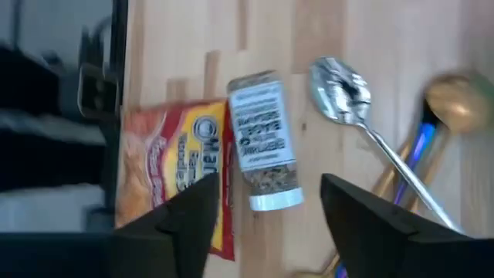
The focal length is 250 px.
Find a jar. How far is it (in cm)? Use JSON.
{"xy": [262, 147], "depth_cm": 19.2}
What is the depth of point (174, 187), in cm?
20.9
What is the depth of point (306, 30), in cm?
23.4
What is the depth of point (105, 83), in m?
0.25
